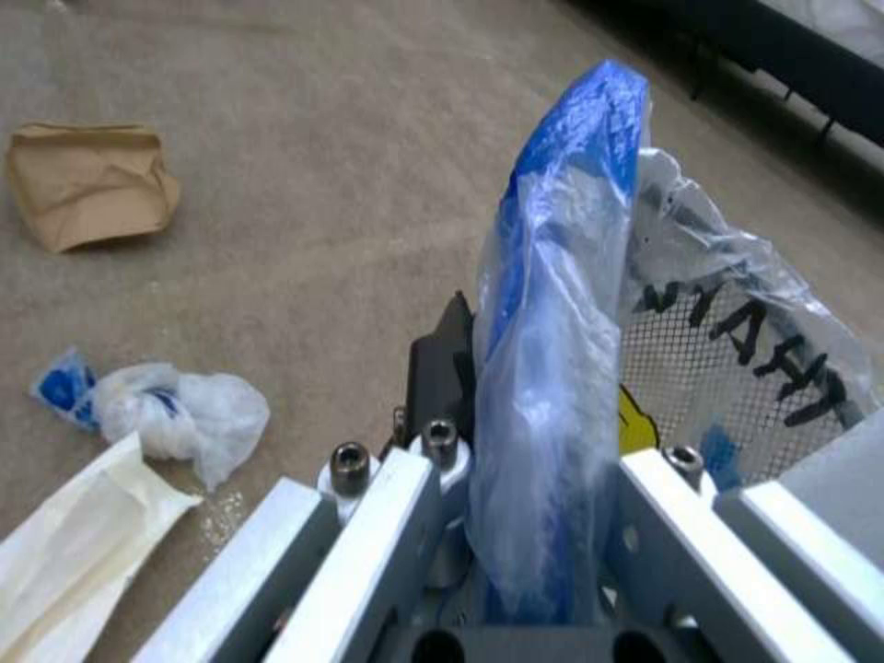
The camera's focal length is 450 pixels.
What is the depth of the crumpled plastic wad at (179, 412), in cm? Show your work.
Real span: about 18.3 cm
Edge pixels: (60, 355), (254, 448)
Span in the image = sqrt((254 - 60)^2 + (448 - 355)^2) = 215 px
Distance from the camera = focal length * real span / span in the image = 450 * 18.3 / 215 = 38.3 cm
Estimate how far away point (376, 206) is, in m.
0.732
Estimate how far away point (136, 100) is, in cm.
69.9
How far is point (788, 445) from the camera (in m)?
0.185
